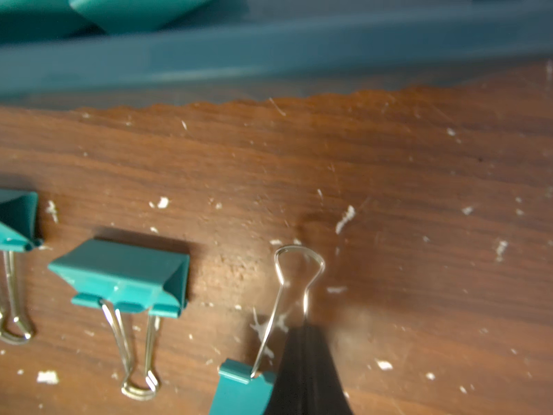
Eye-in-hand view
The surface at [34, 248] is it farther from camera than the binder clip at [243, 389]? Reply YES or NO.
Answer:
YES
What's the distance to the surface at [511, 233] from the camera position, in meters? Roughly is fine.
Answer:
0.09 m
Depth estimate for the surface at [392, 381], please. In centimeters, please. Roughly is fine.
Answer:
11 cm
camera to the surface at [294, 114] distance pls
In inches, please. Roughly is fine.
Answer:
4 in
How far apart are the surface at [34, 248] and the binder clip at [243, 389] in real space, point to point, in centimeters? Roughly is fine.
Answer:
12 cm
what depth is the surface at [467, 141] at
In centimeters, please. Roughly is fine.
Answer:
9 cm
